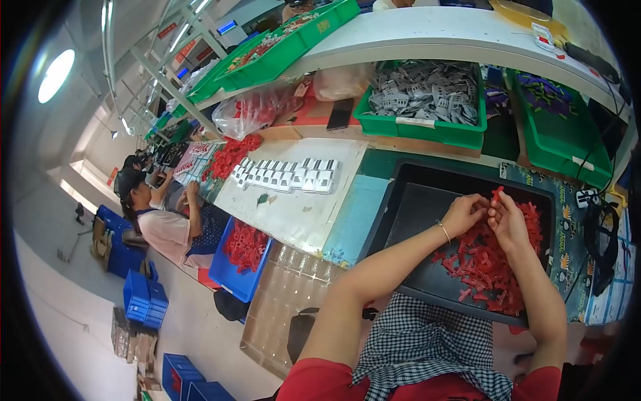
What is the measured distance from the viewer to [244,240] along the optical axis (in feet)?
3.369

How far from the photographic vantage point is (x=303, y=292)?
78.8cm

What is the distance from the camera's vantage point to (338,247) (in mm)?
556

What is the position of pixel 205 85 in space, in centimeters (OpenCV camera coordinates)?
(-56.8, -50.9, 72.0)

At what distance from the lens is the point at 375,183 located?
0.603m

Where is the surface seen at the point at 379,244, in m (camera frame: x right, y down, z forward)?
(0.132, 0.126, 0.523)

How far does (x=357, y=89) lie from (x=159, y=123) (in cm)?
212.3

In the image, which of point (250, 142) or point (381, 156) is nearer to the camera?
point (381, 156)

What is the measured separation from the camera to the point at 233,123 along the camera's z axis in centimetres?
78.8

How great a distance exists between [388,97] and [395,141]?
16.4 cm

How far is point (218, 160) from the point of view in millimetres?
1017

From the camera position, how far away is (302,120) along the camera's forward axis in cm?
77.7

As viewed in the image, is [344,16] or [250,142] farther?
[250,142]

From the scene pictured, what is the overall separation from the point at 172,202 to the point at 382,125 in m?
1.944

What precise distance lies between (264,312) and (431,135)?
0.918 m

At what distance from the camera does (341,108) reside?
2.316 ft

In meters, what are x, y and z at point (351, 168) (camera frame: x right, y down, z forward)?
(0.073, -0.093, 0.664)

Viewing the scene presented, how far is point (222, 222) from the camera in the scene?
1157 millimetres

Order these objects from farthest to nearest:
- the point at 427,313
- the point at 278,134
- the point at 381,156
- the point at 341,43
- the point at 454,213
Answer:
the point at 278,134, the point at 381,156, the point at 427,313, the point at 341,43, the point at 454,213

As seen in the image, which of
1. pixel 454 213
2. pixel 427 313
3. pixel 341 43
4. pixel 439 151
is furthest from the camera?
pixel 439 151

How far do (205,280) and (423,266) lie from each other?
4.243ft

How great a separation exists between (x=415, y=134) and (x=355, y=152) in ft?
0.800

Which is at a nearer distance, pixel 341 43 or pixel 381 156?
pixel 341 43
